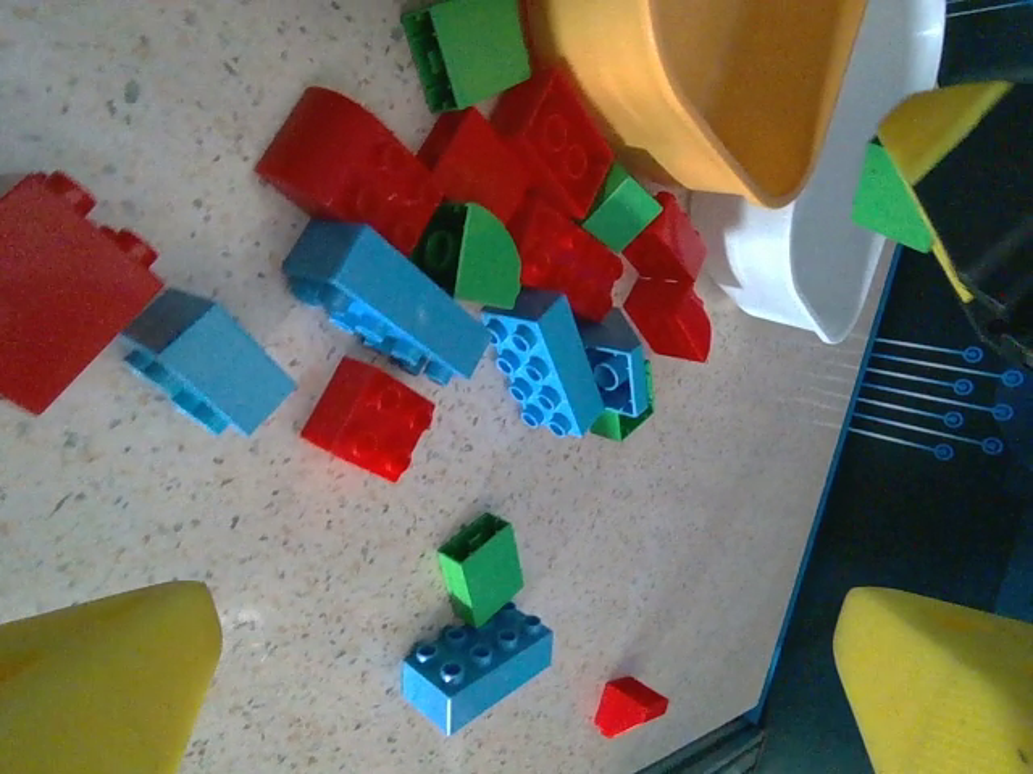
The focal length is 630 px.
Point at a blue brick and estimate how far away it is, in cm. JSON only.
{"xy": [457, 676], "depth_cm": 25.2}
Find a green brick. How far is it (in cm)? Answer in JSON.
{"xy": [468, 47], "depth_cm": 20.6}
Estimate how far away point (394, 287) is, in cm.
18.6
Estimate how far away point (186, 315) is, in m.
0.153
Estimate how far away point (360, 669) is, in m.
0.251
